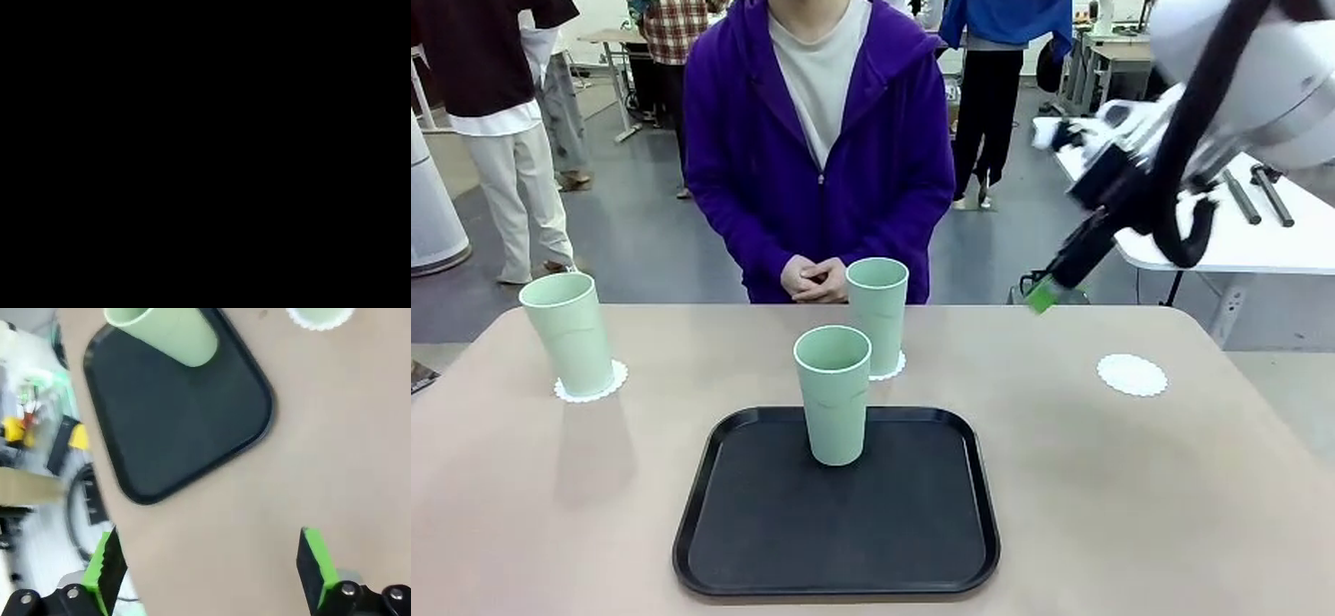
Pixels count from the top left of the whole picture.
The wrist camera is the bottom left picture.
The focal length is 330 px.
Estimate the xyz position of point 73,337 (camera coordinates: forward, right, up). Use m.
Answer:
(0.606, -0.276, 0.258)

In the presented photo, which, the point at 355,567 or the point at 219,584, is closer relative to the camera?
the point at 355,567

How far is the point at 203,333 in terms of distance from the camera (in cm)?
40.3

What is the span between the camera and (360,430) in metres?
0.351

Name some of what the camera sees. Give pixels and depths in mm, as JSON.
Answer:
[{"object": "beige tabletop", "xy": [345, 448], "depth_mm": 357}]

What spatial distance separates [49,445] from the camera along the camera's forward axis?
2.633 feet

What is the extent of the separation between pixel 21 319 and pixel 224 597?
291.6cm

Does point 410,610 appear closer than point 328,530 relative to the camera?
Yes

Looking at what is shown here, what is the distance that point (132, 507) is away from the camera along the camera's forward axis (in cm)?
48.0

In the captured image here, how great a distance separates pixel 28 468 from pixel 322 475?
0.801 m

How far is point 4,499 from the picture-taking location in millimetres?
604

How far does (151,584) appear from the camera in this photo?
1.479 feet

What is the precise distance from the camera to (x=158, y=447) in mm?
469

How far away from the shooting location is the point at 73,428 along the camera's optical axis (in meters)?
0.749

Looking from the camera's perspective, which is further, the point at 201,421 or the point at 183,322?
the point at 201,421

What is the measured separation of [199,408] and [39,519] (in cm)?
60.8

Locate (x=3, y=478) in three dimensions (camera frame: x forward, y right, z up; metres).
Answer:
(0.594, -0.426, -0.039)

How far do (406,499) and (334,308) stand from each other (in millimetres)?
246
